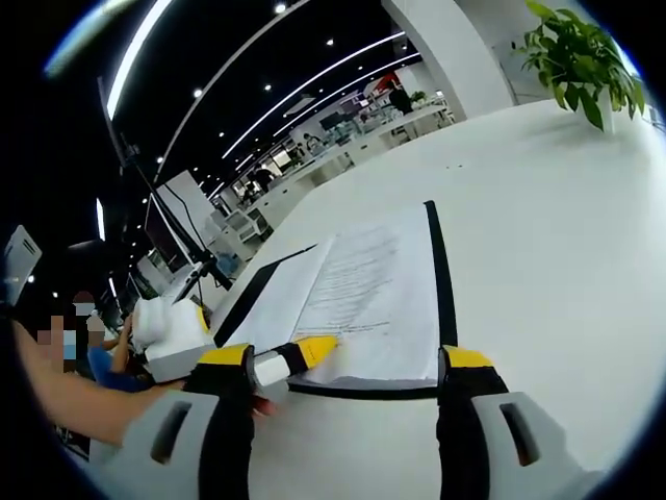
range the surface at [287, 135] to the surface at [516, 164]: 636cm
estimated depth of the surface at [465, 160]: 42cm
camera depth of the surface at [238, 243]: 320cm
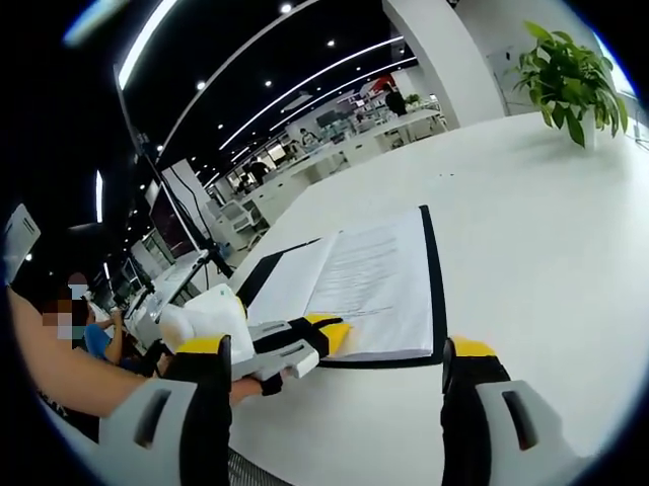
range the surface at [414, 134] to the surface at [155, 302]: 486cm
estimated depth of the surface at [318, 288]: 35cm
camera depth of the surface at [414, 134]: 389cm
